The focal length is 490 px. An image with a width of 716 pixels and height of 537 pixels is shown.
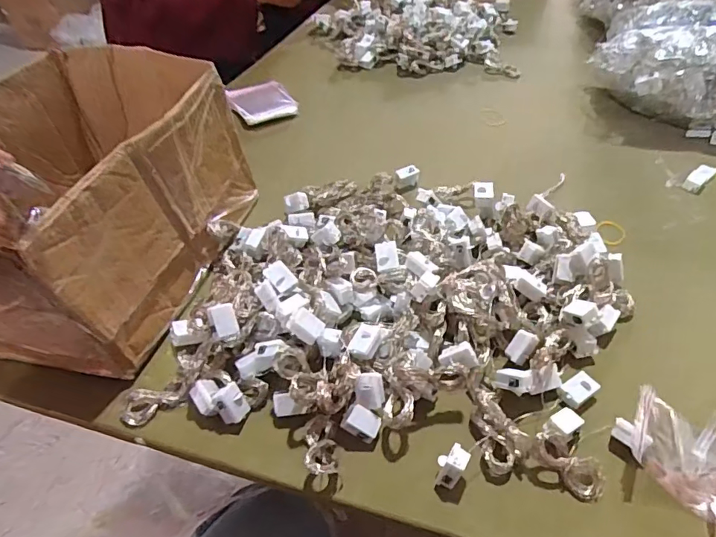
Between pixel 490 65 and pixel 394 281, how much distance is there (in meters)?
0.53

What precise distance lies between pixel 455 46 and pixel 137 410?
0.72m

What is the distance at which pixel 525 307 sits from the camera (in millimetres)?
422

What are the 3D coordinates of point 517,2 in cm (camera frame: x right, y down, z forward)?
(33.3, -54.1, 103.9)

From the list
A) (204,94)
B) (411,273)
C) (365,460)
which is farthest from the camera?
(204,94)

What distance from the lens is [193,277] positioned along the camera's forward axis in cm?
50.0

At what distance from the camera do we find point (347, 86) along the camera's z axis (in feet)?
2.75

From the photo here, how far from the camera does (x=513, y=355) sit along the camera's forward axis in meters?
0.39

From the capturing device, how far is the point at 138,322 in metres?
0.43

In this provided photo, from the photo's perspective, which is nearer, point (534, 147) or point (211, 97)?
point (211, 97)

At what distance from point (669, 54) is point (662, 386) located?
0.42 metres

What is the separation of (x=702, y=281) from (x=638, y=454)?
0.24 m

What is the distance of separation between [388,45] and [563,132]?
1.187 ft

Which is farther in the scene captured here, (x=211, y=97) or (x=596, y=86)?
(x=596, y=86)

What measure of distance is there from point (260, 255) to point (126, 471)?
2.322 ft

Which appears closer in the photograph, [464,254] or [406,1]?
[464,254]

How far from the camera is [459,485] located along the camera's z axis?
32.7cm

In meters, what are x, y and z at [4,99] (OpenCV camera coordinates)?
(-0.341, -0.161, 0.532)

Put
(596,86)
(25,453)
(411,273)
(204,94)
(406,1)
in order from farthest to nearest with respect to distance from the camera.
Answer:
(25,453)
(406,1)
(596,86)
(204,94)
(411,273)

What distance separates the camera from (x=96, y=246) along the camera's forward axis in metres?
0.40

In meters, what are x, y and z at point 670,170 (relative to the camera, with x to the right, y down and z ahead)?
(0.379, -0.116, 0.575)

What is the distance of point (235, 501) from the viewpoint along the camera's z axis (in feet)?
1.50

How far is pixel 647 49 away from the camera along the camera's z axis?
59.6cm
